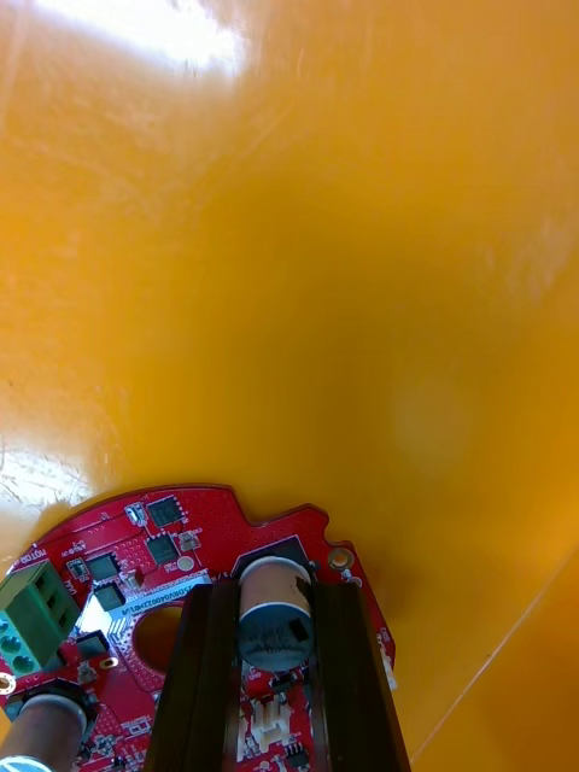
Seen through the back of a slide of this image, which side holds the round red circuit board at [181, 542], right or left? right
Nudging the round red circuit board at [181, 542] so it sits further from the image's vertical centre line means moving it which way, left or right? left
